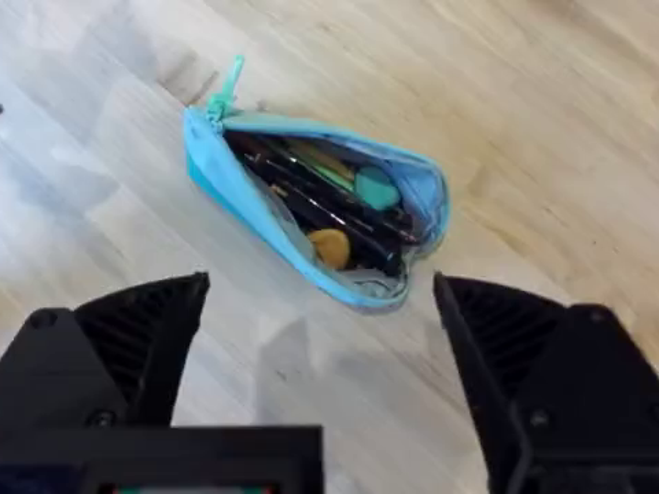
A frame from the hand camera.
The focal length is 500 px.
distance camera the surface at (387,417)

42 centimetres from the camera.

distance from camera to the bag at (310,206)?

It's 41 centimetres away.

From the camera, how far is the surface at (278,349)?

Roughly 43 centimetres from the viewpoint.

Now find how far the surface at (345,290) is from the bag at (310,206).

Just about 9 centimetres.

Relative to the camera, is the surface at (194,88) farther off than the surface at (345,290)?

yes

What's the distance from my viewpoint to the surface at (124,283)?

44 centimetres from the camera.

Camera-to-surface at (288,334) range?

Its depth is about 43 centimetres.

